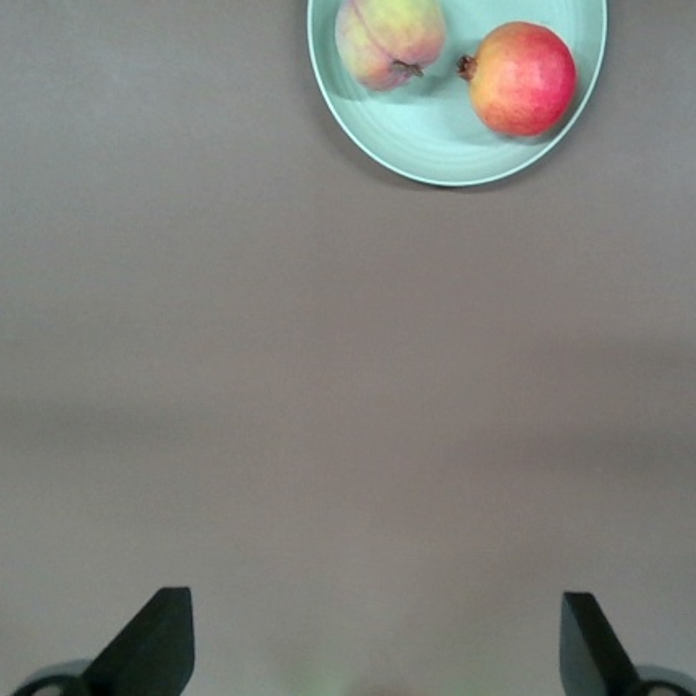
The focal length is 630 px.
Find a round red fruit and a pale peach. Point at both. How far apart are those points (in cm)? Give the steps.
Round red fruit: at (525, 78), depth: about 43.1 cm
Pale peach: at (390, 29), depth: about 43.1 cm
Difference across the image: about 9.9 cm
Depth difference = 43.1 - 43.1 = 0.0 cm
Straight-line distance = sqrt(difference across the image^2 + depth difference^2) = sqrt(9.9^2 + 0.0^2) = 9.9 cm
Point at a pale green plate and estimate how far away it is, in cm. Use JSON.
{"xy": [436, 149], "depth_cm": 50.9}
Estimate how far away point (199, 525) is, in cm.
60.5
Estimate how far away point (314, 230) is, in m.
0.53
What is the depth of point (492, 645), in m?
0.63
